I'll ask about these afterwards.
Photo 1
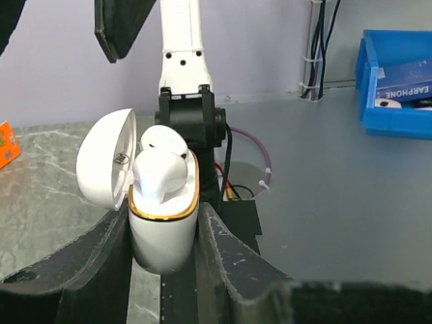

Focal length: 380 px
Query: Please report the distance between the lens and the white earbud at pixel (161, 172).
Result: Looks like 11.6 cm.
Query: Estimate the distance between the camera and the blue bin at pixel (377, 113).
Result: 61.5 cm or so.
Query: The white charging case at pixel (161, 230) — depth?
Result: About 11.2 cm from the camera.
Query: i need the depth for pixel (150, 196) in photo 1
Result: I'd say 11.4 cm.
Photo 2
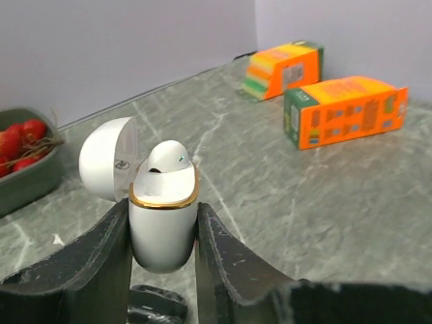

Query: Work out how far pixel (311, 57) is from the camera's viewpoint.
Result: About 72.9 cm from the camera.
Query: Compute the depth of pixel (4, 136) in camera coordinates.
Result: 52.3 cm from the camera.
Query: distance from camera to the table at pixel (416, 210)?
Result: Somewhere near 45.1 cm.
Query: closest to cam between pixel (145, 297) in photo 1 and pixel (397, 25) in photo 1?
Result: Pixel (145, 297) in photo 1 is closest.
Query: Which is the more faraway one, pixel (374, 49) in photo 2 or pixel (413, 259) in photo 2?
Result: Pixel (374, 49) in photo 2 lies farther out.
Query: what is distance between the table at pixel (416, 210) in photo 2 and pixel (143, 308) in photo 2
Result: Somewhere around 32.4 cm.
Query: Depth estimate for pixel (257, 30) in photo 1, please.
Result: Looks like 73.2 cm.
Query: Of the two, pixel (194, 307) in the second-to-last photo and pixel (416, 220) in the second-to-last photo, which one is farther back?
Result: Pixel (416, 220) in the second-to-last photo is further.
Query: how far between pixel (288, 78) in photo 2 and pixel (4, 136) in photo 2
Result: Roughly 50.2 cm.
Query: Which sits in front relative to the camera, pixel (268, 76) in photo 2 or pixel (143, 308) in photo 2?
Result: Pixel (143, 308) in photo 2 is nearer.
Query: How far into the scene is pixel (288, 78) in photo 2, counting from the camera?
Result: Estimated at 72.8 cm.
